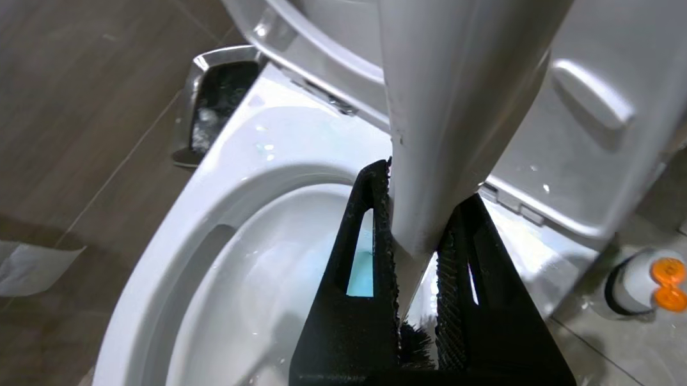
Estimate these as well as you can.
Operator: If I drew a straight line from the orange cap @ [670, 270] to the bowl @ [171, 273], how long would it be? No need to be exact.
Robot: 55 cm
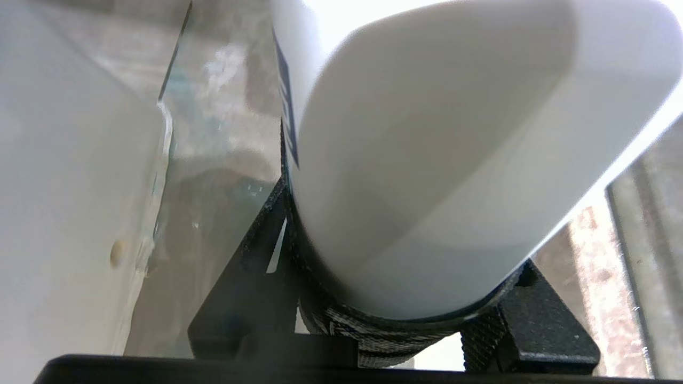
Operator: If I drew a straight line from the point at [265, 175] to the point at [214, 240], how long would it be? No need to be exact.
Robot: 6 cm
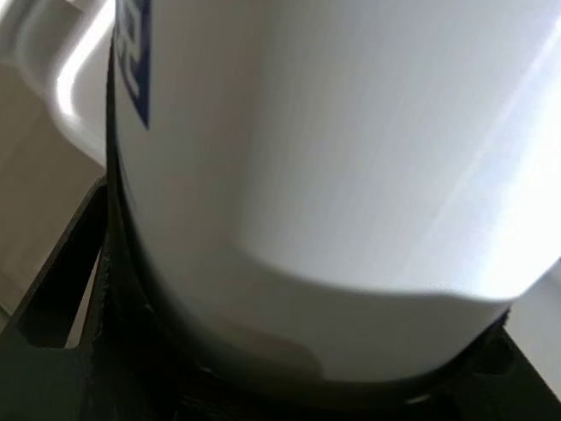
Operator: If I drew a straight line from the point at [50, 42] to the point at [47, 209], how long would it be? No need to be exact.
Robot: 41 cm
